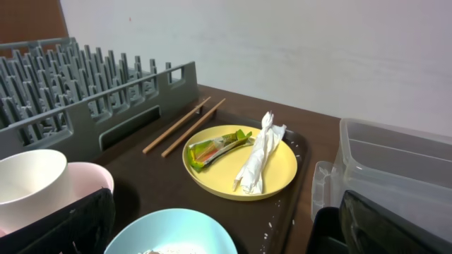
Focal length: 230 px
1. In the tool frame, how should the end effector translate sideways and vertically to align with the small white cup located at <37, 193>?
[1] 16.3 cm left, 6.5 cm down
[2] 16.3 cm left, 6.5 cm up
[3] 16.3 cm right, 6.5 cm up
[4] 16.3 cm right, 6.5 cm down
1
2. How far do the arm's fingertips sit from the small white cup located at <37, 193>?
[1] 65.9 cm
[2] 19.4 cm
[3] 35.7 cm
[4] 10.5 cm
2
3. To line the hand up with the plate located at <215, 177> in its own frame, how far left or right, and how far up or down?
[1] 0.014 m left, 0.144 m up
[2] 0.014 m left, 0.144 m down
2
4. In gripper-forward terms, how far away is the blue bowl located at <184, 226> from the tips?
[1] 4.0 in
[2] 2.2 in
1
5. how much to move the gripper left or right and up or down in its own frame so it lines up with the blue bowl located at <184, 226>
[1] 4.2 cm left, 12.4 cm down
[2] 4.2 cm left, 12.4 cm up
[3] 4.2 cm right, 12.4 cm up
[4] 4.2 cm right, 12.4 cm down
1
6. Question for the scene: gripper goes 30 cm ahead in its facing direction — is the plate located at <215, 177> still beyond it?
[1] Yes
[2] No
2
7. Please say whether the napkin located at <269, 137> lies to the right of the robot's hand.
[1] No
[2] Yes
2
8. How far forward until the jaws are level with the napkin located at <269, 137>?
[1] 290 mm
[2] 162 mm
1
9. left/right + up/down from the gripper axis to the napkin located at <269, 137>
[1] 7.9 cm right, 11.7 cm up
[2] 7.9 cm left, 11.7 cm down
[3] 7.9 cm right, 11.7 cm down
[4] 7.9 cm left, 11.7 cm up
3
